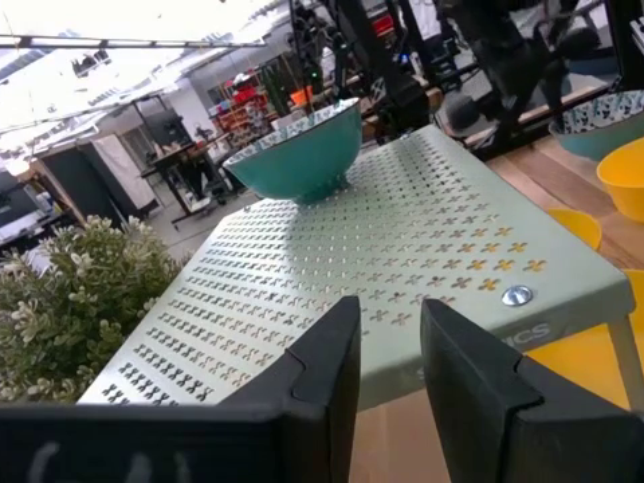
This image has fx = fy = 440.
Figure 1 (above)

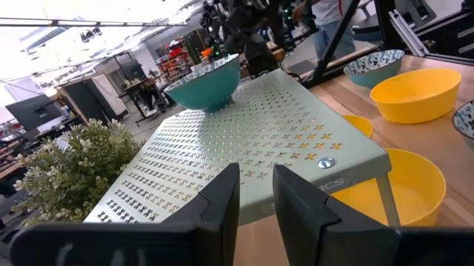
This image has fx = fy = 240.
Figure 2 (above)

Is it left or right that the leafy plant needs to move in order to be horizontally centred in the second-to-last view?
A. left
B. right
B.
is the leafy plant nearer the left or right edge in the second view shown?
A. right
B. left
B.
